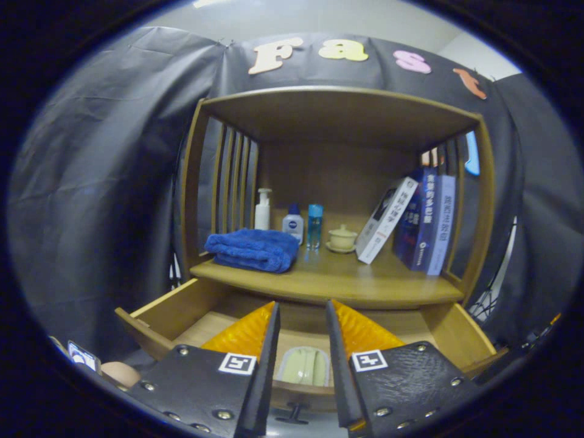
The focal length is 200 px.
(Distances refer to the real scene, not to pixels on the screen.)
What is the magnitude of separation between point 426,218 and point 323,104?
352mm

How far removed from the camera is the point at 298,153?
2.042ft

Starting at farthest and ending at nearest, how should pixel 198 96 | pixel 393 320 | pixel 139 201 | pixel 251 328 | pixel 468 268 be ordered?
pixel 198 96 > pixel 139 201 > pixel 393 320 > pixel 468 268 > pixel 251 328

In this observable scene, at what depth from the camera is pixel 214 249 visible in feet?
1.236

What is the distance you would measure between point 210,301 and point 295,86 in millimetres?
999

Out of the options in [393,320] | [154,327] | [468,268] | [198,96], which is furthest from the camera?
[198,96]

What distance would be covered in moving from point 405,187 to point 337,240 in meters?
0.237

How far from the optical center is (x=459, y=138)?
28.5 centimetres

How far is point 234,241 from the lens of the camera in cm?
38.6

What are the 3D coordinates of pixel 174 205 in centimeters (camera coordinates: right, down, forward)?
(-47.9, -6.9, 71.3)

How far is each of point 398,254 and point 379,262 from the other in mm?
93

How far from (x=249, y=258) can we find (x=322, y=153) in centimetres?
44.4

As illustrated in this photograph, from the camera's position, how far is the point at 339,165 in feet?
1.973

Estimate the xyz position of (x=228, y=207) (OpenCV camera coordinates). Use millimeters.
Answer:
(-162, -36, 490)

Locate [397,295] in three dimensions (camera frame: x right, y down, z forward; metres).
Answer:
(0.177, 0.147, 0.279)

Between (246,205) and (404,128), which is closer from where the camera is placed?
(404,128)

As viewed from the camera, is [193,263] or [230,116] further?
[230,116]

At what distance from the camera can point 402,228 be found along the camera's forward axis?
0.495 metres

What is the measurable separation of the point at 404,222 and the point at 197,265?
524mm

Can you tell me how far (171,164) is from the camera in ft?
2.255

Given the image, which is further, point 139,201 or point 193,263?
point 139,201

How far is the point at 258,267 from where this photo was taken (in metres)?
0.367

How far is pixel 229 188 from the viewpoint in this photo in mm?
473
